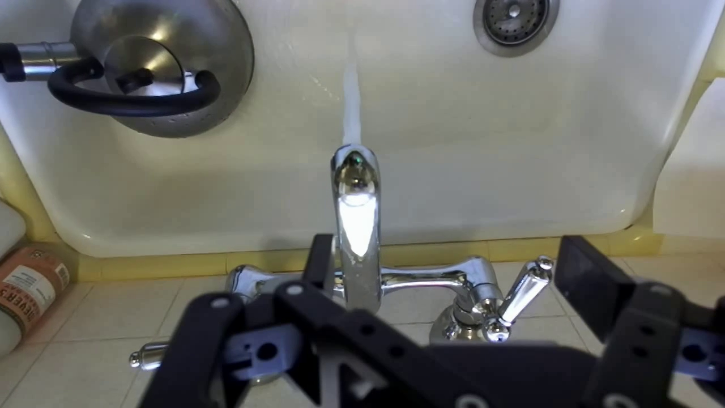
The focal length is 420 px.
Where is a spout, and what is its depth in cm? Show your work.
Position in the image: (353, 165)
Edges: (337, 229), (380, 227)
Apparent span = √((380 - 337)² + (229 - 227)²) = 43 px
True span ≈ 2.6 cm
Distance from the camera = focal length × true span / apparent span = 420 × 2.6 / 43 = 25.4 cm
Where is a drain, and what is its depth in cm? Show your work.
Position in the image: (512, 21)
Edges: (474, 28), (551, 28)
Apparent span = 551 - 474 = 77 px
True span ≈ 10.3 cm
Distance from the camera = focal length × true span / apparent span = 420 × 10.3 / 77 = 56.2 cm
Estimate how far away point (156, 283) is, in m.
0.507
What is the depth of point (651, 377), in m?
0.076
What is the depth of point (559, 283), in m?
0.158
